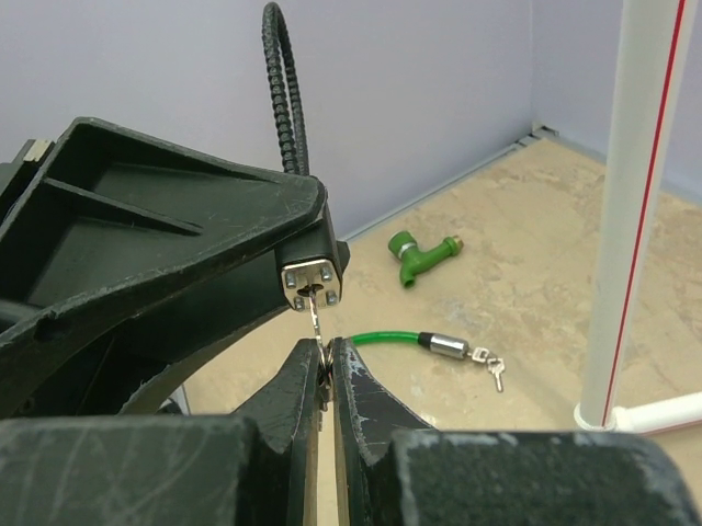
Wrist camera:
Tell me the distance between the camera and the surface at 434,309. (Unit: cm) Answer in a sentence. I'd say 62.3 cm.
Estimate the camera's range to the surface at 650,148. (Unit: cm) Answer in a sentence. The surface at 650,148 sits about 22.5 cm away.
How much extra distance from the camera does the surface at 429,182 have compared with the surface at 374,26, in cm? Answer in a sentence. The gap is 19.4 cm.
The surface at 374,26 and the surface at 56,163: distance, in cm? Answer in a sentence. It comes to 62.8 cm.
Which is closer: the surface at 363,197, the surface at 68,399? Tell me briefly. Should be the surface at 68,399.
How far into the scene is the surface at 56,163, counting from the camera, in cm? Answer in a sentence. It's roughly 13.5 cm from the lens.
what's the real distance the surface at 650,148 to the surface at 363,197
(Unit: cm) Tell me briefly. Estimated: 61.0 cm.
